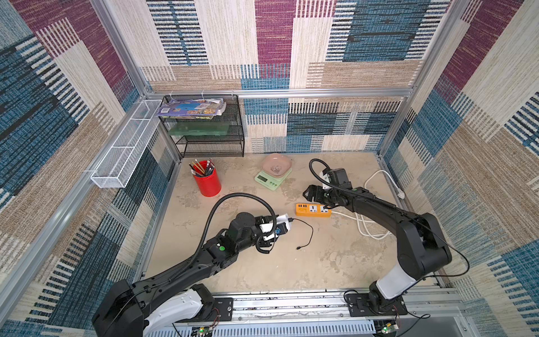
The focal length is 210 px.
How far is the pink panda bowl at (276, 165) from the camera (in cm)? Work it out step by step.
Edges: (261, 165), (291, 165)
True size ≈ 15.7 cm
Size in pixels = 291 − 261 = 30 px
Depth = focal length × true size / size in pixels = 210 × 15.7 / 30 = 109.9 cm
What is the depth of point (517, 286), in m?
0.587
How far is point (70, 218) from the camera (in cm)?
56.5
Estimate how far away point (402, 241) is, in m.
0.480
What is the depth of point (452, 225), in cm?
79.0
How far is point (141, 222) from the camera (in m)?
0.920
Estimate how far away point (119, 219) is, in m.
0.792
